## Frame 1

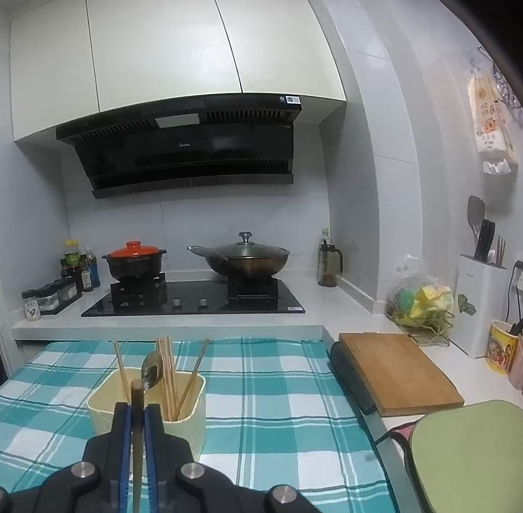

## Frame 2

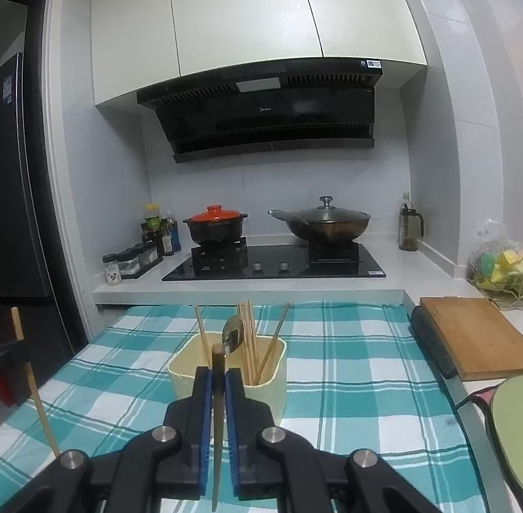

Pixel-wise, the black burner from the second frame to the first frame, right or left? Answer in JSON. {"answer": "left"}
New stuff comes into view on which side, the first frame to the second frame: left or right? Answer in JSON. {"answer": "left"}
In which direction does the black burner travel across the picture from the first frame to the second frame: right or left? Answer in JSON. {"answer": "right"}
